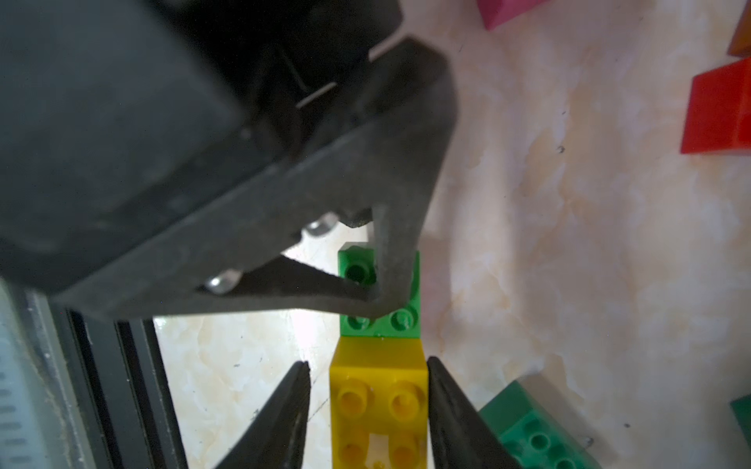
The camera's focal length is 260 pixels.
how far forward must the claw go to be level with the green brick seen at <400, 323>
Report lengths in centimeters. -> 1.1 centimeters
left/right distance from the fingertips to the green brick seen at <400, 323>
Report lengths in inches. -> 0.4 inches right
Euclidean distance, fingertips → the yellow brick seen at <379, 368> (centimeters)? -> 1.6 centimeters
